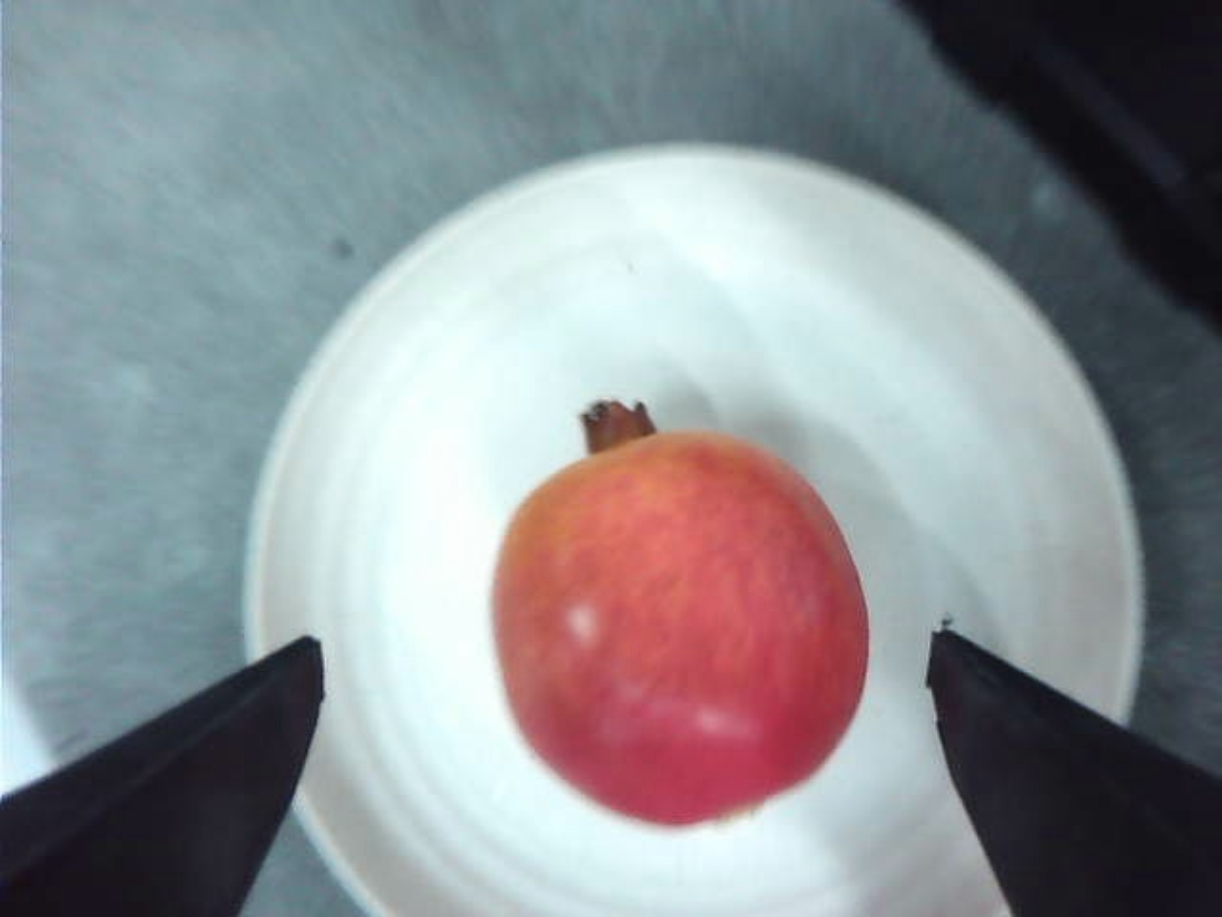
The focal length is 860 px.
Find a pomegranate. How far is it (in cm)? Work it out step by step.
Position in the image: (680, 606)
Opposite edges: (614, 808), (744, 443)
Span in the image = sqrt((744 - 614)^2 + (808 - 443)^2) = 387 px
True span ≈ 7.1 cm
Distance = focal length * true span / span in the image = 860 * 7.1 / 387 = 15.8 cm
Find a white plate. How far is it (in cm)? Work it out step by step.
Position in the image: (757, 295)
Opposite edges: (252, 532), (1133, 532)
Span in the image = 1133 - 252 = 881 px
True span ≈ 21.5 cm
Distance = focal length * true span / span in the image = 860 * 21.5 / 881 = 21.0 cm
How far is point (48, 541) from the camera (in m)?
0.249
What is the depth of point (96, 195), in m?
0.262
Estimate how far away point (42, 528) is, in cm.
25.0
